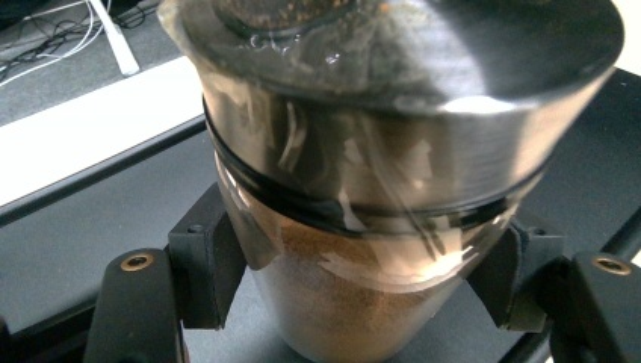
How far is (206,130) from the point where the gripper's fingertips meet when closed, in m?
0.116

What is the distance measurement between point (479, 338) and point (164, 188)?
6.22 inches

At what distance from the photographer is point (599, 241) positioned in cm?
18.0

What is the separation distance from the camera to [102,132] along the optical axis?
0.729ft

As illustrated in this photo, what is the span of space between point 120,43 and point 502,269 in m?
2.134

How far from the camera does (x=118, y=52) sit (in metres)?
1.693

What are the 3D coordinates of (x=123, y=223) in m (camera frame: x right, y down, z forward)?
(-0.094, 0.020, 0.156)

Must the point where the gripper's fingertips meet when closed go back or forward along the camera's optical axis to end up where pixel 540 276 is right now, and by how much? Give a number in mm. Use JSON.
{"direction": "back", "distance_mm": 39}

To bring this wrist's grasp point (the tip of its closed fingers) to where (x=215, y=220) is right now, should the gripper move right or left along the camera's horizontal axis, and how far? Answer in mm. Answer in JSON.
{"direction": "left", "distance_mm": 34}

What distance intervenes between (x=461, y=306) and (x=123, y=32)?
228.0cm

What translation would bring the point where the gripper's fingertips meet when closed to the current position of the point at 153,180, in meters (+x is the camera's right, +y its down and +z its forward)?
(-0.097, -0.008, 0.058)

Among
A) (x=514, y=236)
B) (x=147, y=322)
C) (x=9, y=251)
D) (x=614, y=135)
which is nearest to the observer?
(x=147, y=322)

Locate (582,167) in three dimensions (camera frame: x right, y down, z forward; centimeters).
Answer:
(17.0, -1.0, 21.0)

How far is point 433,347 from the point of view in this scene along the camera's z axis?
0.123 meters

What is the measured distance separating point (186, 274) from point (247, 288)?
2.64 inches

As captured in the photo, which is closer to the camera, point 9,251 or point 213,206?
point 213,206

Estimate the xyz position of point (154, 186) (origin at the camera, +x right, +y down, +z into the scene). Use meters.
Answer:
(-0.085, 0.002, 0.168)

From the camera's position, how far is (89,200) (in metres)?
0.164

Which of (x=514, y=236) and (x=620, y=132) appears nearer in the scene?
(x=514, y=236)

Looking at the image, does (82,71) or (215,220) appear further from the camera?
(82,71)

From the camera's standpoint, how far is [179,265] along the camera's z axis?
0.073 m

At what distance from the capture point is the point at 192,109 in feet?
0.769

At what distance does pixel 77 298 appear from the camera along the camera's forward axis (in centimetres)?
13.3

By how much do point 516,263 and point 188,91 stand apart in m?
0.241

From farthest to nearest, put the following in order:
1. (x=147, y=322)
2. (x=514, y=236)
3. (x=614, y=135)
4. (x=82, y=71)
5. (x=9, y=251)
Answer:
1. (x=82, y=71)
2. (x=614, y=135)
3. (x=9, y=251)
4. (x=514, y=236)
5. (x=147, y=322)

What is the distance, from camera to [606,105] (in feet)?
0.794

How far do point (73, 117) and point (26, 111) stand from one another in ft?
5.444
